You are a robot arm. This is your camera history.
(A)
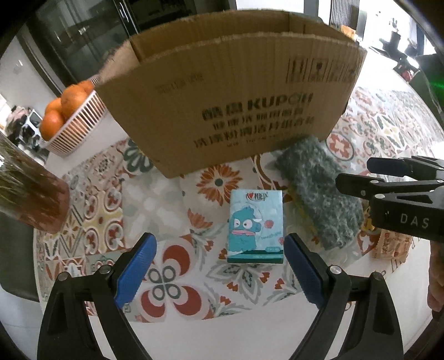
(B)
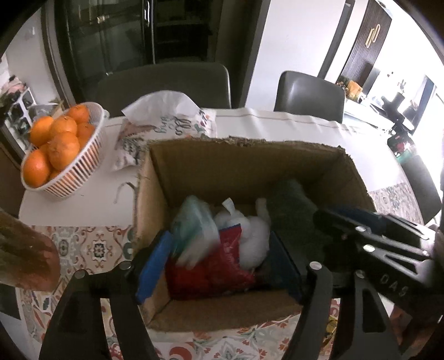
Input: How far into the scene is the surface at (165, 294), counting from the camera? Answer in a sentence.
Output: From the viewpoint of this photo, the surface at (165, 294) is 13.7 cm away.
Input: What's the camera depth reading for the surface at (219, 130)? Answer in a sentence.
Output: In camera coordinates, the surface at (219, 130) has a depth of 37.8 cm.
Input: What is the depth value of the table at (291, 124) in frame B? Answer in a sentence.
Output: The camera sees the table at (291, 124) in frame B at a depth of 43.3 cm.
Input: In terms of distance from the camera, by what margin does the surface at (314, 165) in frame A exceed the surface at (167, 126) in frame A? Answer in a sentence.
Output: Compared with the surface at (167, 126) in frame A, the surface at (314, 165) in frame A is farther from the lens by 3.7 cm.
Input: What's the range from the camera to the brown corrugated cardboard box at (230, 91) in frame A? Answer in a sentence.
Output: The brown corrugated cardboard box at (230, 91) in frame A appears at a camera distance of 11.2 cm.
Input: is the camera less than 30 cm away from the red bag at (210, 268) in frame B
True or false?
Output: true
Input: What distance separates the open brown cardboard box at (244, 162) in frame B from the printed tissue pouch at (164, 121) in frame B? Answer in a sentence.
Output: As the crow flies, the open brown cardboard box at (244, 162) in frame B to the printed tissue pouch at (164, 121) in frame B is 18.6 cm.
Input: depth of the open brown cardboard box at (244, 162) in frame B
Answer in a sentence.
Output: In camera coordinates, the open brown cardboard box at (244, 162) in frame B has a depth of 17.8 cm.
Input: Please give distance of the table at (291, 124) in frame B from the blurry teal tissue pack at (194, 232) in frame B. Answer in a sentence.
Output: The segment joining the table at (291, 124) in frame B and the blurry teal tissue pack at (194, 232) in frame B has a length of 41.9 cm.
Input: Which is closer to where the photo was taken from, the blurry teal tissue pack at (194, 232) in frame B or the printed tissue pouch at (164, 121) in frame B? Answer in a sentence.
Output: Looking at the blurry teal tissue pack at (194, 232) in frame B and the printed tissue pouch at (164, 121) in frame B, what sits nearer the lens is the blurry teal tissue pack.
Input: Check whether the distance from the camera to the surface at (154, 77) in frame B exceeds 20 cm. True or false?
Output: true
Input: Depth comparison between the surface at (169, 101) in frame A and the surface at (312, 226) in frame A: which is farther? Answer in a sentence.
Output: Between the surface at (312, 226) in frame A and the surface at (169, 101) in frame A, the one that lies farther from the camera is the surface at (312, 226) in frame A.
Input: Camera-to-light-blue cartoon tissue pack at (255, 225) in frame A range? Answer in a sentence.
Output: The camera sees the light-blue cartoon tissue pack at (255, 225) in frame A at a depth of 15.1 cm.
